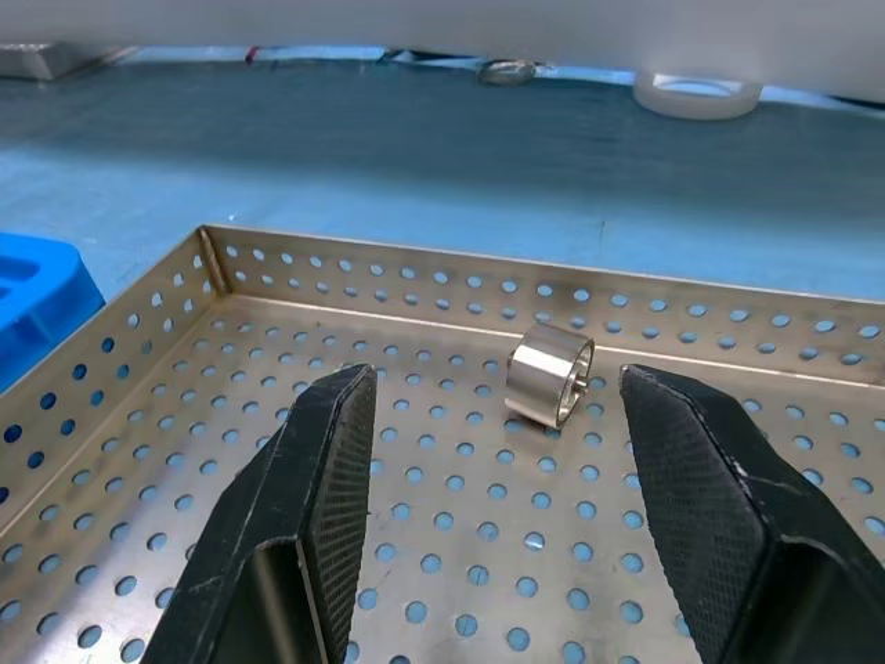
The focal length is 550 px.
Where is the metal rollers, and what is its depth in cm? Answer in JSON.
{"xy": [549, 375], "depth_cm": 18.5}
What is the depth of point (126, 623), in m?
0.159
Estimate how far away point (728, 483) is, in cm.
6.6
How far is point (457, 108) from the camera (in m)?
0.454
